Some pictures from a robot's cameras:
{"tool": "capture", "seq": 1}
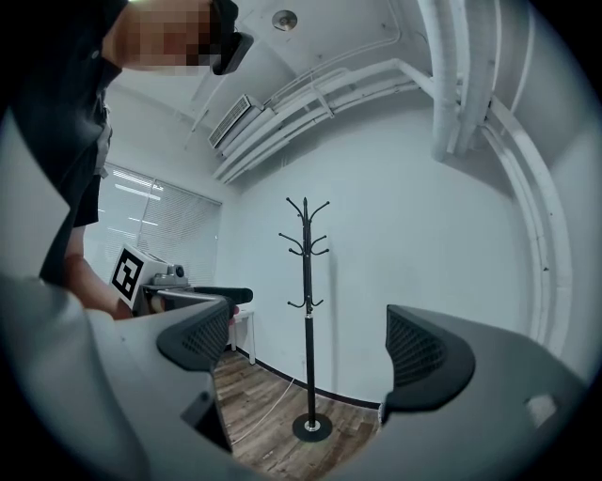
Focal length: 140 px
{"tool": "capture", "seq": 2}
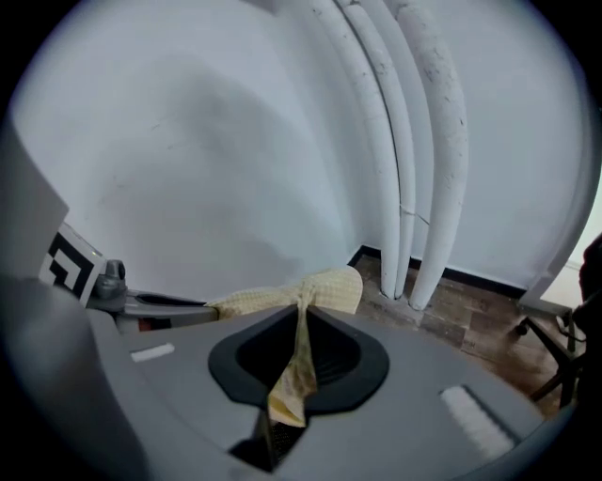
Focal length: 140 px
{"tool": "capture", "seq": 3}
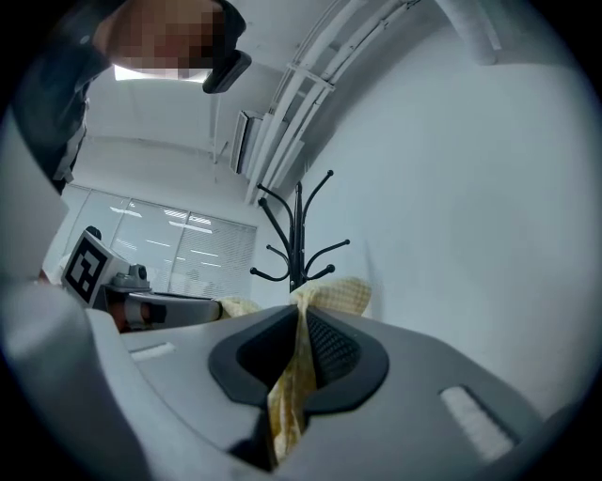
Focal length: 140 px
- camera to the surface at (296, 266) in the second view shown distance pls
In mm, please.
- around 592 millimetres
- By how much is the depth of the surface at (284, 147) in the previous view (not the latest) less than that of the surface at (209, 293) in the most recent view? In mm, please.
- 1209 millimetres
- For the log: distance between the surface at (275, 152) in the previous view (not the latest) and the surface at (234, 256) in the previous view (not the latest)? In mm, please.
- around 371 millimetres
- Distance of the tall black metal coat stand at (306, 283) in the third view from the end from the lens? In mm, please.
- around 840 millimetres
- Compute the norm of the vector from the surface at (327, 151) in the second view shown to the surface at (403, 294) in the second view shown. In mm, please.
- around 794 millimetres
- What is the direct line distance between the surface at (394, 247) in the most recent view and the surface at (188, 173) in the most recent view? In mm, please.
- around 3301 millimetres
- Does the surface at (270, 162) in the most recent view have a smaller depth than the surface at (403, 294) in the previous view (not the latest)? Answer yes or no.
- no
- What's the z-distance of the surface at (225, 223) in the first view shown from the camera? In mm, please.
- around 2215 millimetres
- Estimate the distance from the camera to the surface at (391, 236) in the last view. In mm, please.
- around 547 millimetres
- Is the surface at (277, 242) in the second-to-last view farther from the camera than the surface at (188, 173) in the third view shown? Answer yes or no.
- no
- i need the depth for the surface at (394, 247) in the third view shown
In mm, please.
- around 523 millimetres
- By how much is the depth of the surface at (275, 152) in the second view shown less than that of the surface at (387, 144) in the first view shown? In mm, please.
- 664 millimetres
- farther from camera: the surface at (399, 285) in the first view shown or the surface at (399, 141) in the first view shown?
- the surface at (399, 141) in the first view shown
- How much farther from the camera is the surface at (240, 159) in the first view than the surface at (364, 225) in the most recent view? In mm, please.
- 1222 millimetres
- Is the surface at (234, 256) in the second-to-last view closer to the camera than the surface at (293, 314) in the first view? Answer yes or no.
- yes
